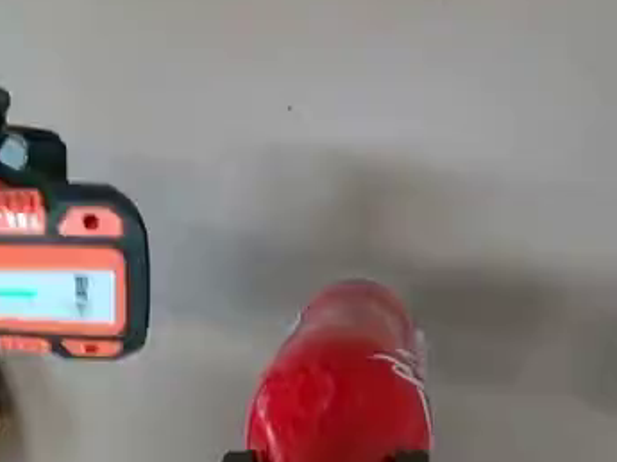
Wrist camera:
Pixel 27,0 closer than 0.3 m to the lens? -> No.
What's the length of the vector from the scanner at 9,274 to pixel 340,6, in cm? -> Approximately 30.4 cm.
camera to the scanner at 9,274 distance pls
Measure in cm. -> Approximately 27.8 cm.
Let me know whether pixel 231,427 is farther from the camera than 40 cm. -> Yes.
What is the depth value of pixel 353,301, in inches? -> Approximately 8.2 in.
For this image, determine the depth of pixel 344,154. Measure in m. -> Approximately 0.482 m.
